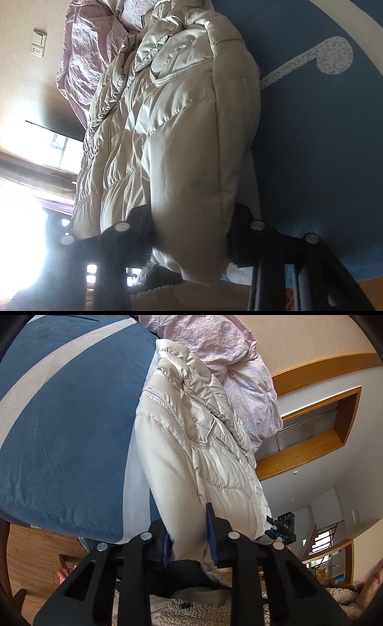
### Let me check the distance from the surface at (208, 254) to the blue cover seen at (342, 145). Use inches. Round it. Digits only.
4

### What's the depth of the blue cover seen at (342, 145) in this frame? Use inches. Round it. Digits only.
3

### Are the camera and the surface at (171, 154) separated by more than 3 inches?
Yes

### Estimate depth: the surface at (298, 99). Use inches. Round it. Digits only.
4

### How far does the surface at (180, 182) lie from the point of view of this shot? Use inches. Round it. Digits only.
4

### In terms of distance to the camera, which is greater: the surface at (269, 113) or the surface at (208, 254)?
surface at (269, 113)

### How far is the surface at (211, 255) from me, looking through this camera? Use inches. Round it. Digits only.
3

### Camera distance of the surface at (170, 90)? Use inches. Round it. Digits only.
5

